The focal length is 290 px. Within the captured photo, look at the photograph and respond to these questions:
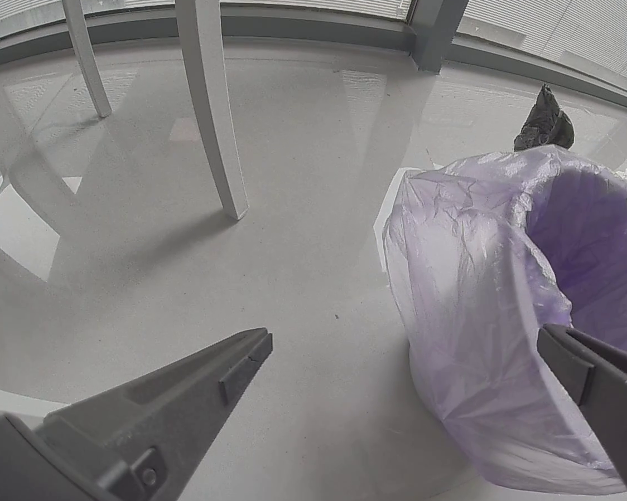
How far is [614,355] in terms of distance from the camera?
0.050m

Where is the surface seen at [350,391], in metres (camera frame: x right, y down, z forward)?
(0.033, 0.156, 0.310)

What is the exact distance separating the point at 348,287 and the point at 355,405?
0.450ft

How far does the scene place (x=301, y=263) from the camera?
378mm

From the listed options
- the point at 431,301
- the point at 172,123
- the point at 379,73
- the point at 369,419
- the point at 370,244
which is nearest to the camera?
the point at 431,301

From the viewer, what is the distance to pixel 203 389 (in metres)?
0.074

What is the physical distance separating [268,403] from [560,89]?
120.9 centimetres

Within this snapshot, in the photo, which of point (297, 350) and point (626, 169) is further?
point (626, 169)

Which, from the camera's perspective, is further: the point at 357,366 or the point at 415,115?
the point at 415,115

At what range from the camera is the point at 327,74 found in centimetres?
56.4

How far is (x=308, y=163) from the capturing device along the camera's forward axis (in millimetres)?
452

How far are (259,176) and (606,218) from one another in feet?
1.440

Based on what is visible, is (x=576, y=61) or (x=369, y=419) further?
(x=576, y=61)

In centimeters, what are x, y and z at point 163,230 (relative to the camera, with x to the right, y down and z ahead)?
(-20.5, -2.0, 39.0)

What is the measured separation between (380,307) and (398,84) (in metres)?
0.508

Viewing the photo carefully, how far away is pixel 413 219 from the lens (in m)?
0.173

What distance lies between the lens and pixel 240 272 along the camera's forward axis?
0.371 m

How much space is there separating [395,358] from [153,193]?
1.301ft

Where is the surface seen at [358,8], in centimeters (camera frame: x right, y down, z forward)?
(8.3, -63.4, 59.0)

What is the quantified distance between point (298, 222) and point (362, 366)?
0.667ft

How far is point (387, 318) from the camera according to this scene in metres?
0.347

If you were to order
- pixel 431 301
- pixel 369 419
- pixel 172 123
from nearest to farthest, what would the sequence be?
1. pixel 431 301
2. pixel 369 419
3. pixel 172 123

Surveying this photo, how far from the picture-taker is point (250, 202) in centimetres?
41.6
